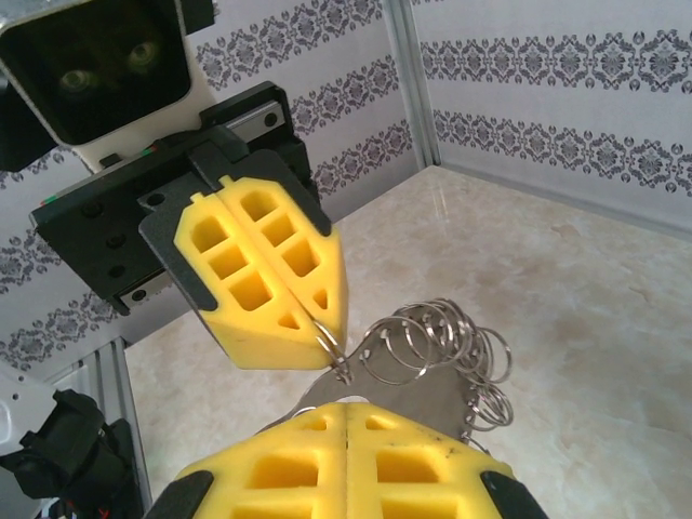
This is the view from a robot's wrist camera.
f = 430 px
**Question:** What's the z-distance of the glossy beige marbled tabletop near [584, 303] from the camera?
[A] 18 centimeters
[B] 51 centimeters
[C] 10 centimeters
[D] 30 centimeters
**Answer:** B

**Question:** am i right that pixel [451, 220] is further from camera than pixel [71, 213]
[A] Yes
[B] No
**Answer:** A

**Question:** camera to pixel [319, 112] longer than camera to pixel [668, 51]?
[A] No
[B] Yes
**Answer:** B

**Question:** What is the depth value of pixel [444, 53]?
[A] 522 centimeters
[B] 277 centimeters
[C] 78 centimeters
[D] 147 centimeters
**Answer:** C

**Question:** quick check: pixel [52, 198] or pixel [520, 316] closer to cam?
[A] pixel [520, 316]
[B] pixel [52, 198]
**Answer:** B

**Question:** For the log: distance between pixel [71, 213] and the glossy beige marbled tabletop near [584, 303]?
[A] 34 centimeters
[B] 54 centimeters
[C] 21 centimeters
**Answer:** B

